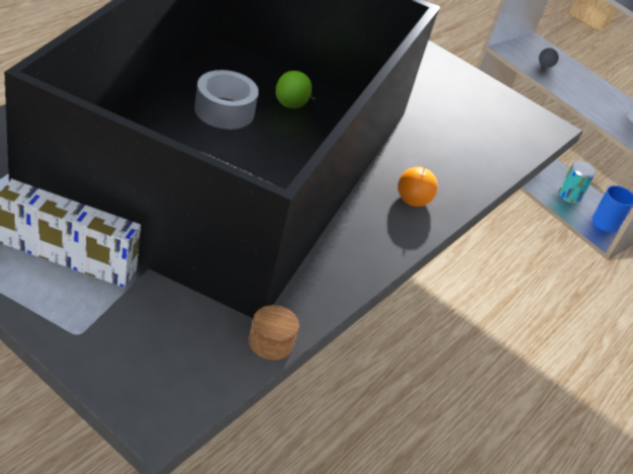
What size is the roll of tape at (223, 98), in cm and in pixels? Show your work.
Real size ≈ 9.9 cm
Edges: (196, 94), (255, 104)
Size in pixels = √((255 - 196)² + (104 - 94)²) = 60 px
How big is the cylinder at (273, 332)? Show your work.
Real size ≈ 7.0 cm
Edges: (267, 358), (280, 306)
Size in pixels = √((280 - 267)² + (358 - 306)²) = 54 px
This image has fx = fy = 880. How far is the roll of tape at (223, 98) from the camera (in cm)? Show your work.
Distance from the camera = focal length · real size / size in pixels = 880 · 9.9 / 60 = 145.2 cm
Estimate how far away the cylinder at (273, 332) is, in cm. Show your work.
Distance from the camera = focal length · real size / size in pixels = 880 · 7.0 / 54 = 114.1 cm
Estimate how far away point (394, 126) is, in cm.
156.2
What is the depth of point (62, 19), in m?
2.84
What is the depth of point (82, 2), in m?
2.94
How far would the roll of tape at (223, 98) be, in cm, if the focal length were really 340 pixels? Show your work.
Distance from the camera = focal length · real size / size in pixels = 340 · 9.9 / 60 = 56.1 cm
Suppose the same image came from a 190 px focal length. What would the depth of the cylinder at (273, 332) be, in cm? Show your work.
Distance from the camera = focal length · real size / size in pixels = 190 · 7.0 / 54 = 24.6 cm
